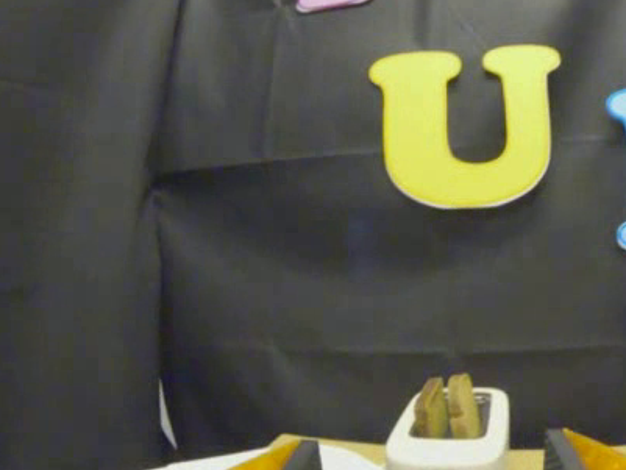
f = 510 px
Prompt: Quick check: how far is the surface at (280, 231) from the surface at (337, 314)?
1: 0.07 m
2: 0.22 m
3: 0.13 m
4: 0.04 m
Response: 2

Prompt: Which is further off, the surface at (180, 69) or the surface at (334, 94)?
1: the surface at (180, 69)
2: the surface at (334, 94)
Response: 1

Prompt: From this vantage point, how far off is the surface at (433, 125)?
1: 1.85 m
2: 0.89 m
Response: 2

